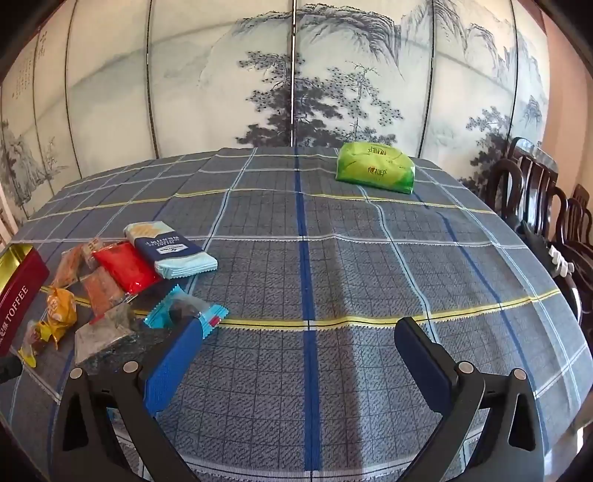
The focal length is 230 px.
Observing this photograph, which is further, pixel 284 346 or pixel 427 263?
pixel 427 263

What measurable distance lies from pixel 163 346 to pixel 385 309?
0.184m

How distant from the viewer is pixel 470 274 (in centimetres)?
23.2

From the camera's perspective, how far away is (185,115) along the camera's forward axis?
0.632 metres

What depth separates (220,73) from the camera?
0.555 meters

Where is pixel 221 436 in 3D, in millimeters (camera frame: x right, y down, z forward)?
(-48, 117, 103)

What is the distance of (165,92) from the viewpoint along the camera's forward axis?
574mm

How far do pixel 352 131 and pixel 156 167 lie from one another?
0.623 m

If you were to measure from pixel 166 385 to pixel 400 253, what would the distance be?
283mm

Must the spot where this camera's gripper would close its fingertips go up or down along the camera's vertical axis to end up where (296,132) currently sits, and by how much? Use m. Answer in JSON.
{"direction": "up", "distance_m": 0.421}

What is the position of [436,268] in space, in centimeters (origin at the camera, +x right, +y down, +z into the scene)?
(17.3, 2.1, 24.6)

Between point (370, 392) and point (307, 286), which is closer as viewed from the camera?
point (370, 392)

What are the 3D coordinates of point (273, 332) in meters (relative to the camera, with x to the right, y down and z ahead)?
(-0.019, 0.066, 0.179)

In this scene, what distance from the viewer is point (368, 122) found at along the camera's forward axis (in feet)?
2.128

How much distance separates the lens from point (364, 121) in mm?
649

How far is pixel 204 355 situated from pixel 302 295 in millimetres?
106

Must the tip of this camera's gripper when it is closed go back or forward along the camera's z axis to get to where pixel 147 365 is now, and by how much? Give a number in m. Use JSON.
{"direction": "back", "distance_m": 0.070}

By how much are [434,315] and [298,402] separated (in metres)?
0.148

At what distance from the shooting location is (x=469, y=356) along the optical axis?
139mm

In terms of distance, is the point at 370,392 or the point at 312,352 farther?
the point at 312,352

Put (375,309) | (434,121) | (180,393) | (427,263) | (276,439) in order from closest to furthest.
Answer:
(276,439) → (180,393) → (375,309) → (427,263) → (434,121)

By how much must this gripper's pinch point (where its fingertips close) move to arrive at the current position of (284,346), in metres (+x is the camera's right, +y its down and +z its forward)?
(-0.011, 0.038, 0.038)

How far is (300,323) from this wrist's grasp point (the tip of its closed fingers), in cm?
6.3

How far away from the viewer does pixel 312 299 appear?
0.212 meters

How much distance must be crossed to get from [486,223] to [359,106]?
529 millimetres

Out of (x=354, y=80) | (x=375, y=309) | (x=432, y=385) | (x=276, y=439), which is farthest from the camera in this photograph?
(x=354, y=80)

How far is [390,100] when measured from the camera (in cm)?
59.8
